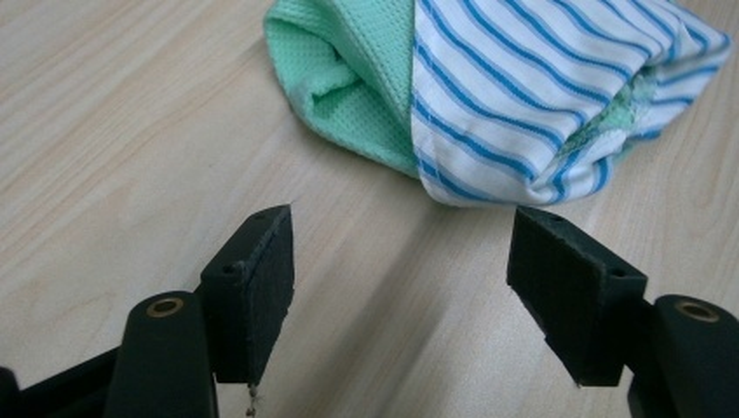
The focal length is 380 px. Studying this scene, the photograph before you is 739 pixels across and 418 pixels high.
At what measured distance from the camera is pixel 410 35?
140 mm

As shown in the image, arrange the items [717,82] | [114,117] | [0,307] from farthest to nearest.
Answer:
1. [717,82]
2. [114,117]
3. [0,307]

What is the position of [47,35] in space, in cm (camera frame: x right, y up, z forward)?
(-12.7, 6.9, 14.8)

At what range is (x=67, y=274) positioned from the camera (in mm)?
122

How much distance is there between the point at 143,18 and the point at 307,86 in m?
0.08

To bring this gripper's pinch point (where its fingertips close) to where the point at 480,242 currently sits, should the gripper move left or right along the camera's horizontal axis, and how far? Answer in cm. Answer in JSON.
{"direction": "right", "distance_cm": 3.1}

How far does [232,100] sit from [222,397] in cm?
10.6

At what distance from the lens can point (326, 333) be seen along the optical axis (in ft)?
0.41

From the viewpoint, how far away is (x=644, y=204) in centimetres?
15.2

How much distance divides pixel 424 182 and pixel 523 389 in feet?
0.25

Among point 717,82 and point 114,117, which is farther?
point 717,82

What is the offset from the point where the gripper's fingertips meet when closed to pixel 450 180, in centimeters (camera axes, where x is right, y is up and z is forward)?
(1.8, 1.7, 1.5)

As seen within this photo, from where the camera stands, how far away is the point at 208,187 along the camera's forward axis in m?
0.14

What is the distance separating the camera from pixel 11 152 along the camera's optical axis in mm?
132

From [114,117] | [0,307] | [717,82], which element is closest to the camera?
[0,307]

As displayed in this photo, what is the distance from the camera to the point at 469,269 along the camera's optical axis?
136mm

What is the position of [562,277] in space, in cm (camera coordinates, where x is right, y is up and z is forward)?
(4.0, -1.4, 7.8)

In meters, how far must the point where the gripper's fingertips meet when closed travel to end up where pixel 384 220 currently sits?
0.03

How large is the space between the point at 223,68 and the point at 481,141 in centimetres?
10.5

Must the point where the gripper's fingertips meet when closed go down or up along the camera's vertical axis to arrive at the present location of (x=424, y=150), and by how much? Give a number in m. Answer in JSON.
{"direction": "up", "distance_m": 0.027}

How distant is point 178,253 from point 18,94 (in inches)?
3.46

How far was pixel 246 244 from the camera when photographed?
0.250 ft

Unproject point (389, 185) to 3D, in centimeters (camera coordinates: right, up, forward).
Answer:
(0.7, 0.9, 14.3)

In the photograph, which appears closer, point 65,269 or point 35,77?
point 65,269

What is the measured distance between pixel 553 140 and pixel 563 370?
78 mm

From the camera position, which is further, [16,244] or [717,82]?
[717,82]

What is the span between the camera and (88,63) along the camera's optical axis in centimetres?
14.6
